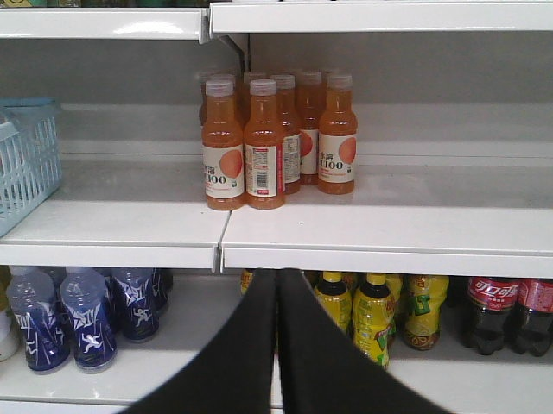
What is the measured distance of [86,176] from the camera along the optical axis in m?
0.815

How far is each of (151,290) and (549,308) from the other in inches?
28.01

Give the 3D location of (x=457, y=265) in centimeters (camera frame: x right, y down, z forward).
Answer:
(23.8, 9.3, 56.0)

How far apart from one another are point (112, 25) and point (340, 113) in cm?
36.6

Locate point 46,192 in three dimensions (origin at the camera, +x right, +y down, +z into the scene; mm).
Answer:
(-374, -2, 706)

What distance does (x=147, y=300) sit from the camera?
0.812m

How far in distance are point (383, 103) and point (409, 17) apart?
395mm

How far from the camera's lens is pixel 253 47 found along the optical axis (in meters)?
0.811

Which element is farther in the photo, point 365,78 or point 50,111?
point 365,78

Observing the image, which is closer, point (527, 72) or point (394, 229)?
point (394, 229)

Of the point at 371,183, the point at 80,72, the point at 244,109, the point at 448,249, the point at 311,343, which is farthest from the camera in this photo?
the point at 80,72

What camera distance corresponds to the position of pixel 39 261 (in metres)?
0.592

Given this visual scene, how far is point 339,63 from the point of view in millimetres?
812

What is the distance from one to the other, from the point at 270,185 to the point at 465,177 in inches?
15.31

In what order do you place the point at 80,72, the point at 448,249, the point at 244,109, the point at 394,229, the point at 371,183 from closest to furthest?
the point at 448,249
the point at 394,229
the point at 244,109
the point at 371,183
the point at 80,72

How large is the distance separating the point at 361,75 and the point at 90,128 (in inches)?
21.81

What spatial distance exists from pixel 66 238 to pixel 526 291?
73.9 cm

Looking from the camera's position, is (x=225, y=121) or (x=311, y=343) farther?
(x=225, y=121)

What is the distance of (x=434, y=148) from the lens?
852mm

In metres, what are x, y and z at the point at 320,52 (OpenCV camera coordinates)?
(0.087, -0.267, 0.806)

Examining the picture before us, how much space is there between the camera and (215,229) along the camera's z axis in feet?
2.033

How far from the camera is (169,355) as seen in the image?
0.796 meters

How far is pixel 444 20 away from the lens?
0.440 m
